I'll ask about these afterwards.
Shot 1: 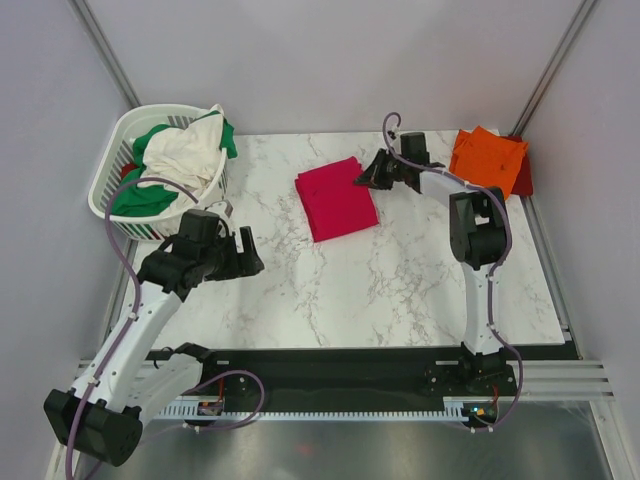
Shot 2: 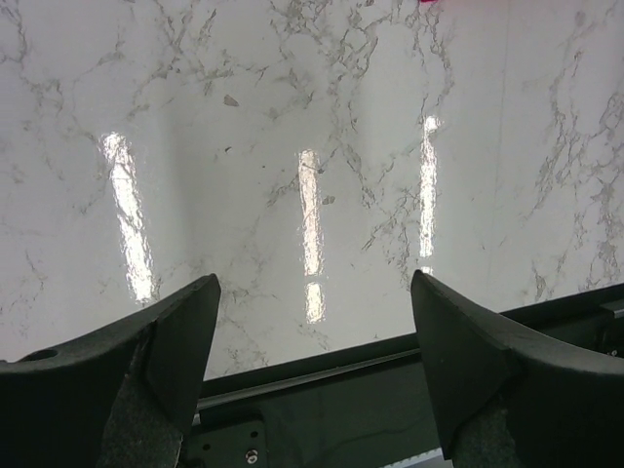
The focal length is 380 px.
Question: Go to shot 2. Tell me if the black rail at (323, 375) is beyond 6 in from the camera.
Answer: Yes

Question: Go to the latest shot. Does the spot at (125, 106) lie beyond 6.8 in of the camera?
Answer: Yes

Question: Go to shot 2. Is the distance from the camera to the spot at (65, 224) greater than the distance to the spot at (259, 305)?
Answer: No

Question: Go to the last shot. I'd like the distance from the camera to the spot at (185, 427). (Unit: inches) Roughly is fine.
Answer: Around 4 in.

